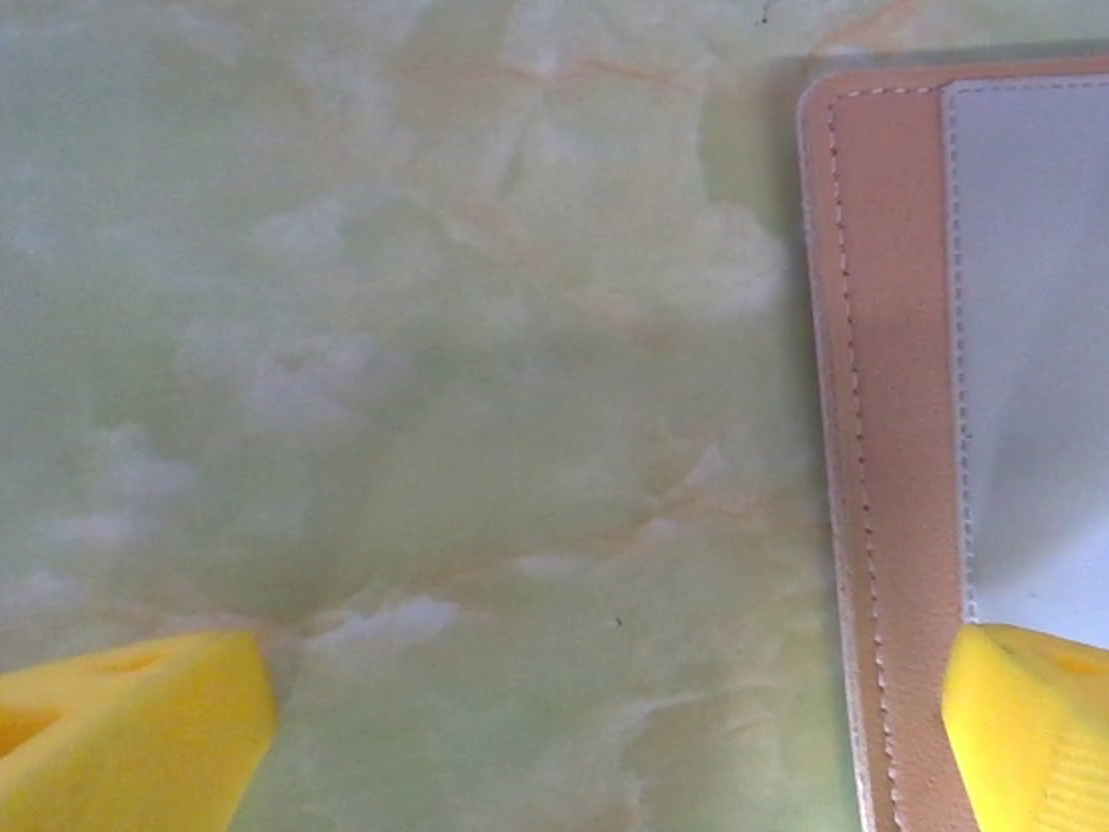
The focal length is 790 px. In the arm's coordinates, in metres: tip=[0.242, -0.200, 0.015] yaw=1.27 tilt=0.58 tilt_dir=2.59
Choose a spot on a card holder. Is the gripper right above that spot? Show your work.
Card holder: at (905, 163)
Where the gripper would land: (592, 605)
Offset right in the picture ≈ 0.040 m
Offset up in the picture ≈ 0.057 m
Picture right, in the arm's axes = (cos(yaw), sin(yaw)) = (cos(1.27), sin(1.27)) = (0.296, 0.955)
Picture up, in the arm's axes = (-sin(yaw), cos(yaw)) = (-0.955, 0.296)
Move = offset right * picture right + offset up * picture up = 0.040 * (0.296, 0.955) + 0.057 * (-0.955, 0.296) = (-0.043, 0.055) m
Goal = tip + move = (0.242, -0.200) + (-0.043, 0.055) = (0.199, -0.145) m
Distance to move = sqrt((-0.043)^2 + 0.055^2) = 0.070 m
Lined up (within 0.02 m)? 0.070 >= 0.02, so no
